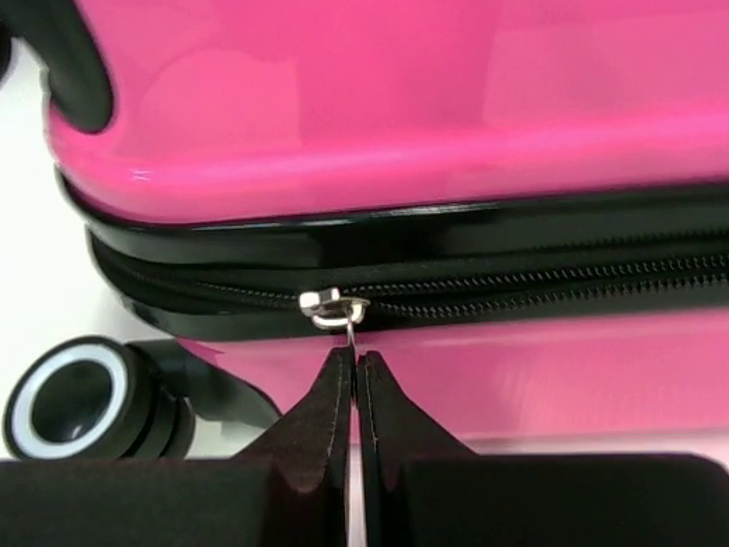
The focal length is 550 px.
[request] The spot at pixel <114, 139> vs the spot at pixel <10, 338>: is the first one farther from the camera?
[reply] no
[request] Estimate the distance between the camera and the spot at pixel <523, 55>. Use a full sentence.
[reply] In this image, the depth of the spot at pixel <523, 55> is roughly 9.7 cm.
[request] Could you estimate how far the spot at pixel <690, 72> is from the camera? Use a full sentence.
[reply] From the lens, the spot at pixel <690, 72> is about 9.6 cm away.
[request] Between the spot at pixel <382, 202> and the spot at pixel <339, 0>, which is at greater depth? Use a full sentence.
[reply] Of the spot at pixel <382, 202> and the spot at pixel <339, 0>, the more distant from the viewpoint is the spot at pixel <382, 202>.
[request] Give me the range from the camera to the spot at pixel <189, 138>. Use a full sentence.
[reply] Seen from the camera, the spot at pixel <189, 138> lies at a depth of 11.3 cm.
